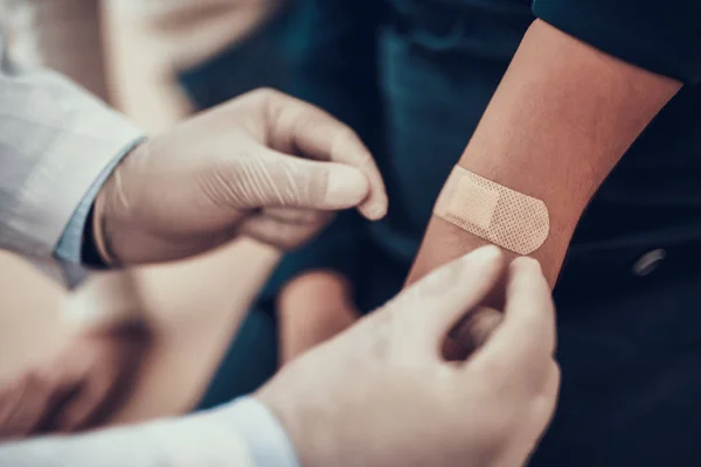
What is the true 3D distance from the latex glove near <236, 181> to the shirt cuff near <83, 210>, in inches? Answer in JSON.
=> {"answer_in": 3.5}
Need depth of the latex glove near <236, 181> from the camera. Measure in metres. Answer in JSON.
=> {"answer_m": 0.467}
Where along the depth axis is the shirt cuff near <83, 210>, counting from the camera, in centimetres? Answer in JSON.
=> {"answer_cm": 49.7}
